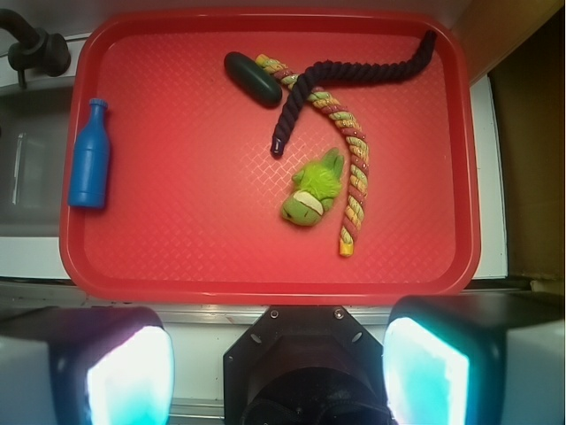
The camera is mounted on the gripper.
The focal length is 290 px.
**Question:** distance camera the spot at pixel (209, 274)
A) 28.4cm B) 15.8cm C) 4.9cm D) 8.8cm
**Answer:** A

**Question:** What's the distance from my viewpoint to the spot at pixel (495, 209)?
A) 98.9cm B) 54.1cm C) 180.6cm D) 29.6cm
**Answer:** D

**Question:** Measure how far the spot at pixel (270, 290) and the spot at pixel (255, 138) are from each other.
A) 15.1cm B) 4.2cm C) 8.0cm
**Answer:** A

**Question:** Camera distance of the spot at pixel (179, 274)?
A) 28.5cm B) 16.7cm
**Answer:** A

